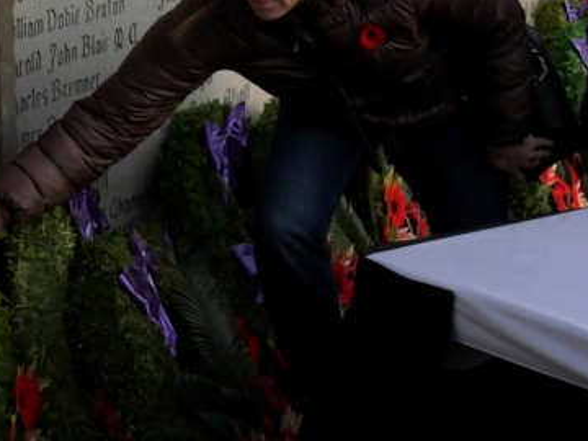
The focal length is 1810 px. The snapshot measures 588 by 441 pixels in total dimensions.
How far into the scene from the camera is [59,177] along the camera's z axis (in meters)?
3.59

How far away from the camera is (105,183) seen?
4.29 meters

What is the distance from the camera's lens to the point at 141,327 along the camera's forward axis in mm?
3788

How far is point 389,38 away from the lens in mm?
3579

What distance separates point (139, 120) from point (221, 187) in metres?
0.81

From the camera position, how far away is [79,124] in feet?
11.8

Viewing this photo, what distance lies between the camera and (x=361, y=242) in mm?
4636

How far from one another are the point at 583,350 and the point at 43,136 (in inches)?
64.2

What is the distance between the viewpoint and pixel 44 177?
3.57 m

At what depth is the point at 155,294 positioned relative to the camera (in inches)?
153

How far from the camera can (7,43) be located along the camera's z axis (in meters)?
3.86

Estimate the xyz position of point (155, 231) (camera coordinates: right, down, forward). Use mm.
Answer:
(-313, 24, 4122)

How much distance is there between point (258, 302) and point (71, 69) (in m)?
0.70

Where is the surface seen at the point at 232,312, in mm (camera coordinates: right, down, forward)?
(-138, 208, 4095)

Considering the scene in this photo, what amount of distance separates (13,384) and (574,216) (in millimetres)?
1276

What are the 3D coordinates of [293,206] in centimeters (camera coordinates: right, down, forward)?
(0, -3, 369)
